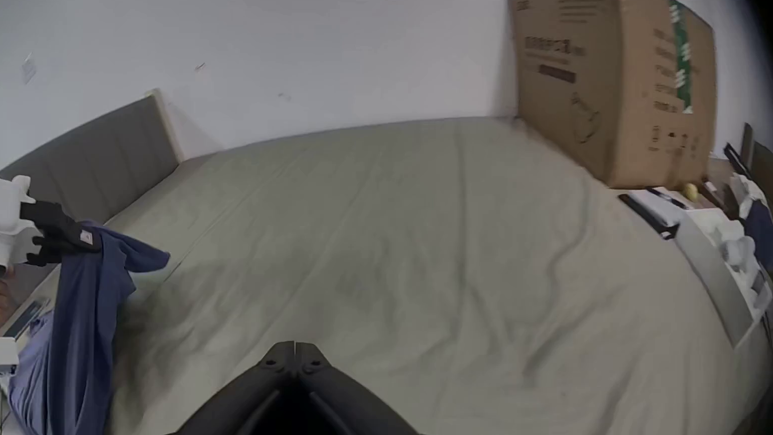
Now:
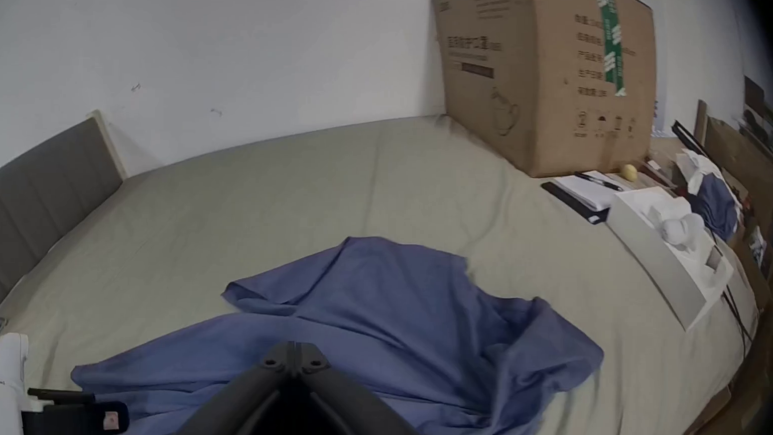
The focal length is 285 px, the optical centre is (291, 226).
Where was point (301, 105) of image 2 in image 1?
[373, 96]
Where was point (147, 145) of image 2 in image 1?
[207, 128]
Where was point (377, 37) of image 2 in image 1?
[452, 32]
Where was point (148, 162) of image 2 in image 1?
[207, 146]
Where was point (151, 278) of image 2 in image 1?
[224, 265]
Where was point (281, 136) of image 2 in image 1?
[350, 126]
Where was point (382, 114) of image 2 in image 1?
[454, 112]
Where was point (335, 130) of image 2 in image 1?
[407, 124]
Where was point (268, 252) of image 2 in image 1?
[362, 245]
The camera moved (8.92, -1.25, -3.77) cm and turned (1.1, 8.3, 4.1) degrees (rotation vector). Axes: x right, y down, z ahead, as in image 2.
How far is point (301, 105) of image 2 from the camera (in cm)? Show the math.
Same point in image 1: (373, 96)
Lens distortion: too large to triangulate
Depth ≈ 105.1 cm
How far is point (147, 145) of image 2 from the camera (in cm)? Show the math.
Same point in image 1: (207, 128)
Lens distortion: too large to triangulate
Depth ≈ 120.2 cm
